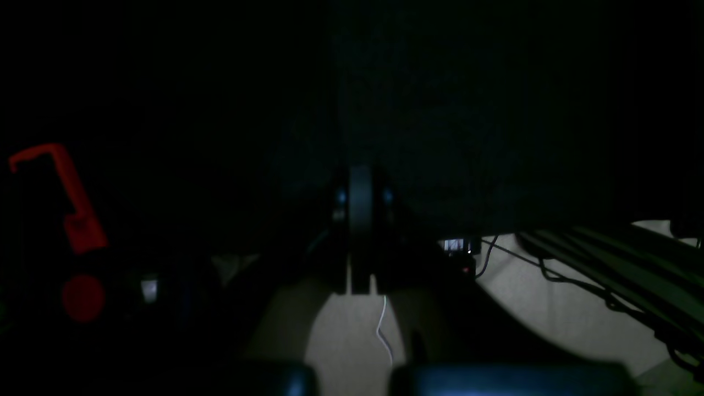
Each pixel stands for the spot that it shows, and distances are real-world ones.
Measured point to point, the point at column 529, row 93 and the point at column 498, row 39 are 3.1 centimeters apart.
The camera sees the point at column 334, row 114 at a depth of 14.8 centimeters.
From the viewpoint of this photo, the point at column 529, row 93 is 15.1 centimeters away.
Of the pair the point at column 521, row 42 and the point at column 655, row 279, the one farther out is the point at column 655, row 279.
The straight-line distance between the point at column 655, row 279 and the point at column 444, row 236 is 27.4 centimeters.
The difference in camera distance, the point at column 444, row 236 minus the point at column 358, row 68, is 2.3 centimeters.
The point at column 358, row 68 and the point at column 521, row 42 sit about 8.1 centimeters from each other.
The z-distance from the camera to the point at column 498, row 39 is 14.4 centimeters.
